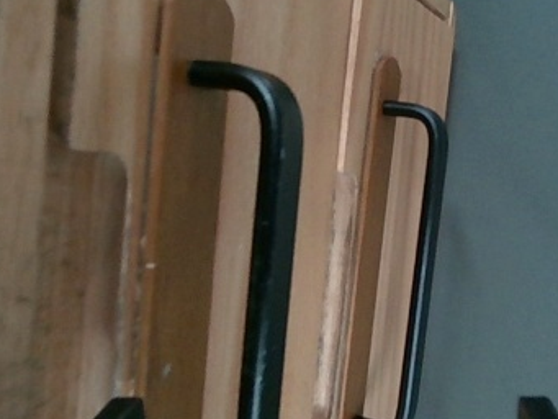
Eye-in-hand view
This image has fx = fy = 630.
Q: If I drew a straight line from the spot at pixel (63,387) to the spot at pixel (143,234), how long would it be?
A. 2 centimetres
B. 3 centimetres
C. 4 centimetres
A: C.
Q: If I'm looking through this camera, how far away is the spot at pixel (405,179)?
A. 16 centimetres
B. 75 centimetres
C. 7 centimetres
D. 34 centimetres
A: D.
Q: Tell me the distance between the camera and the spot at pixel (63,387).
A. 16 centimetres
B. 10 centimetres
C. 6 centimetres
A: A.
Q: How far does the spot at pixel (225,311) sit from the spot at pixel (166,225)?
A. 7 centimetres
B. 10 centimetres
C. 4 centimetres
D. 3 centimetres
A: C.
